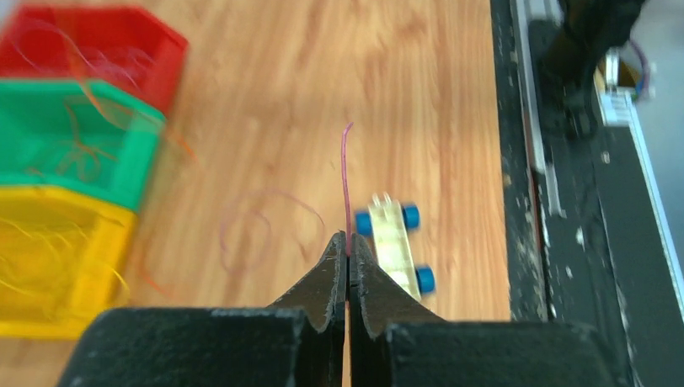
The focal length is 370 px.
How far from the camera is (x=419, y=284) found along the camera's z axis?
0.325 metres

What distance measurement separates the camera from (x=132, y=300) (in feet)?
1.154

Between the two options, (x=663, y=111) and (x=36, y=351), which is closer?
(x=36, y=351)

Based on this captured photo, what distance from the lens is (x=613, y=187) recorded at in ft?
1.265

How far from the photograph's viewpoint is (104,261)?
33.4 centimetres

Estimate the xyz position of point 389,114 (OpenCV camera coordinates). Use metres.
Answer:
(0.058, -0.096, 0.447)

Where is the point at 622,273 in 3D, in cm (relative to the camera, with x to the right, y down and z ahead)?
(27.3, 7.8, 34.3)

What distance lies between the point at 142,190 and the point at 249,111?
0.154 meters

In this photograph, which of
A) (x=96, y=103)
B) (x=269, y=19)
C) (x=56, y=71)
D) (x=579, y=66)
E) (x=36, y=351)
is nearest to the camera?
(x=36, y=351)

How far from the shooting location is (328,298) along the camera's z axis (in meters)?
0.083

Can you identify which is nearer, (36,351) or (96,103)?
(36,351)

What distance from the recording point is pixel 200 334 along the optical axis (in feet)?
0.109

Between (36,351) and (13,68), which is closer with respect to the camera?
(36,351)

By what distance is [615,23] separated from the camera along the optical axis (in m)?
0.347

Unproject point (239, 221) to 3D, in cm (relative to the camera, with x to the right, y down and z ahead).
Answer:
(-10.8, 3.0, 38.7)

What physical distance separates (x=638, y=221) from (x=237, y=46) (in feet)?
1.729

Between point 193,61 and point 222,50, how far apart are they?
4.3cm

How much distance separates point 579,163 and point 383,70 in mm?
262

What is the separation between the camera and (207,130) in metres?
0.443

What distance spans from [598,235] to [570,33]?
224 millimetres

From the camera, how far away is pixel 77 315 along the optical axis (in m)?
0.305

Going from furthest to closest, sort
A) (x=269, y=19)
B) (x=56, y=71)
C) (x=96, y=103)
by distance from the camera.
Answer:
(x=269, y=19) → (x=56, y=71) → (x=96, y=103)

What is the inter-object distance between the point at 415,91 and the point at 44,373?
481 mm
